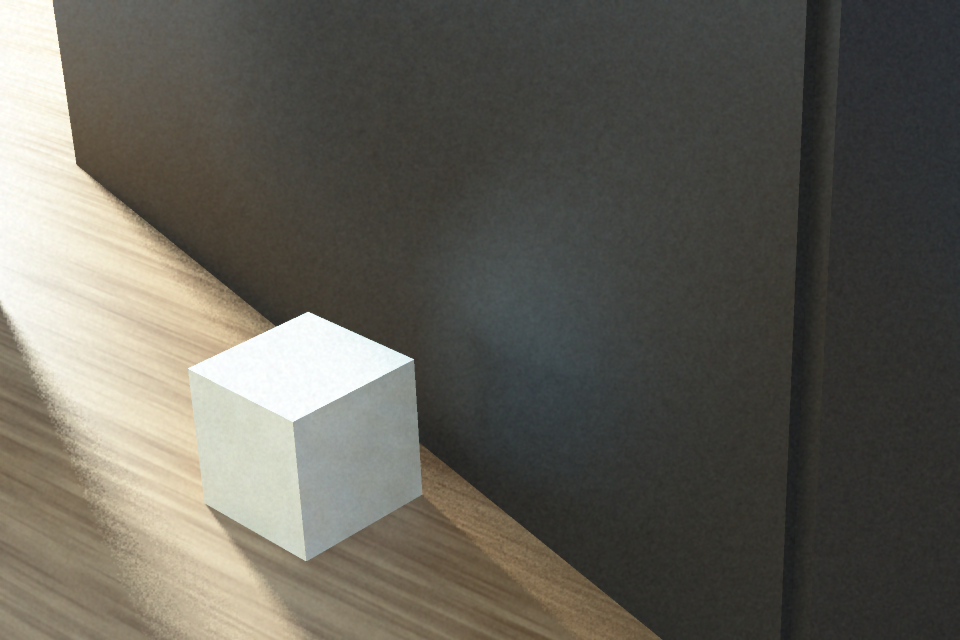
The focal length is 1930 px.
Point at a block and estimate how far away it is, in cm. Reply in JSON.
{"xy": [307, 433], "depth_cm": 57.0}
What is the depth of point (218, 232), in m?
0.747
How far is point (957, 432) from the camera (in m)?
0.492
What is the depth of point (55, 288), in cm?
76.0
